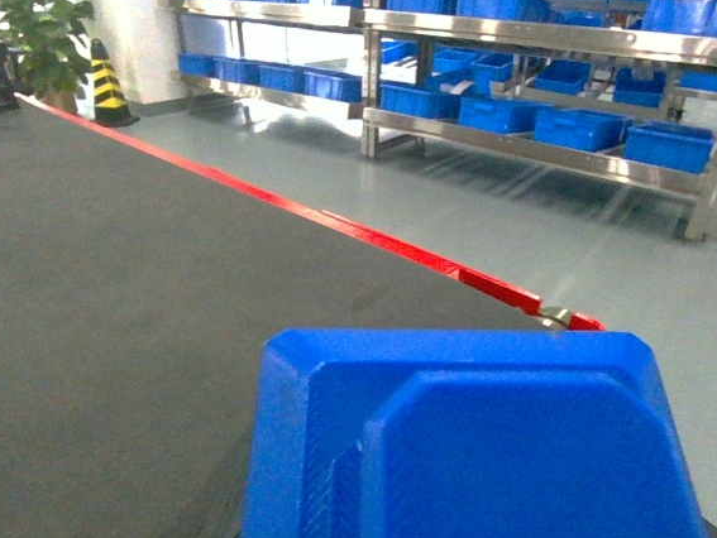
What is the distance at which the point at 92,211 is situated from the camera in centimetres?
70.3

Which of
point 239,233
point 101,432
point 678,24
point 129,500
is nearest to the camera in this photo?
point 129,500

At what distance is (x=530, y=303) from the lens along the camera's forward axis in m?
0.536

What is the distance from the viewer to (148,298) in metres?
0.514

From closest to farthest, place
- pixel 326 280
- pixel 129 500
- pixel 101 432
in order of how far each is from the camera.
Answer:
pixel 129 500
pixel 101 432
pixel 326 280

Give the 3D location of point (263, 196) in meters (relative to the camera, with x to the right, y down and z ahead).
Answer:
(-0.138, -0.106, 0.760)

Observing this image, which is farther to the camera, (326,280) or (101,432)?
(326,280)

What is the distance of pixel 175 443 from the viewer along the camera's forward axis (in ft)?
1.151

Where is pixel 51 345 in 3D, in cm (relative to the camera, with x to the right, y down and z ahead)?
(-26.1, 6.5, 44.5)

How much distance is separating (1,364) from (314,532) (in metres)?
0.458

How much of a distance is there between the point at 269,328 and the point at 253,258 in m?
0.144

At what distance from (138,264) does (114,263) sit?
0.026m

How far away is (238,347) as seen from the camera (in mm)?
445

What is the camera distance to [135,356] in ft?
1.417

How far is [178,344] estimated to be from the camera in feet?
1.473

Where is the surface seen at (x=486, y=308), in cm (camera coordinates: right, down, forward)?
(12.7, 4.0, 50.4)

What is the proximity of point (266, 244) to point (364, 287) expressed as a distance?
154mm

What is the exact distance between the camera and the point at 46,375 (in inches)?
16.18

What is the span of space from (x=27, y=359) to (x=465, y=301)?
1.282ft

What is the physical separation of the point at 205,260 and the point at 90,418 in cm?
24.4

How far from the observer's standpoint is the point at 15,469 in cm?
32.9

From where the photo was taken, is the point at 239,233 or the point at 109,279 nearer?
the point at 109,279

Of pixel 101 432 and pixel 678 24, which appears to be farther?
pixel 678 24
